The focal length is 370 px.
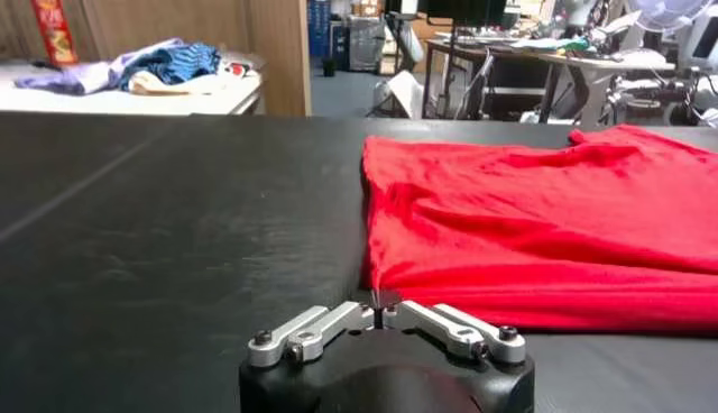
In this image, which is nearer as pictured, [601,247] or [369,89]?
[601,247]

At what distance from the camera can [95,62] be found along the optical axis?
1.20 metres

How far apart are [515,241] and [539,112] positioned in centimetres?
308.8

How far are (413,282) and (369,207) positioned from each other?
0.10 meters

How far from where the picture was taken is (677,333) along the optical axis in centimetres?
21.9

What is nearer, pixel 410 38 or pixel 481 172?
pixel 481 172

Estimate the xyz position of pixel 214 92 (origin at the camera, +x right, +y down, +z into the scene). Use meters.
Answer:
(-0.301, -0.239, 0.763)

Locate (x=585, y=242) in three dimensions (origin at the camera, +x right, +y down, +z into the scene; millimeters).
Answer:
(172, 27, 279)

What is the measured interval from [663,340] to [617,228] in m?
0.13

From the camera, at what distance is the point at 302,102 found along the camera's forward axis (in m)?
1.02

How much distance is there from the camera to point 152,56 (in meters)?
0.76

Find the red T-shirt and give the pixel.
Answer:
[539, 212]

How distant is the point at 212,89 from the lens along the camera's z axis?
0.76m

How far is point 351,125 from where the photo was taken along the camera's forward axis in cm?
56.9

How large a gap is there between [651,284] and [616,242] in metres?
0.05

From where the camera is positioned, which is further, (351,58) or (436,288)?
(351,58)

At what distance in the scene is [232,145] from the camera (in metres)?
0.48

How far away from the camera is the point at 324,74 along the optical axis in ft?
19.17
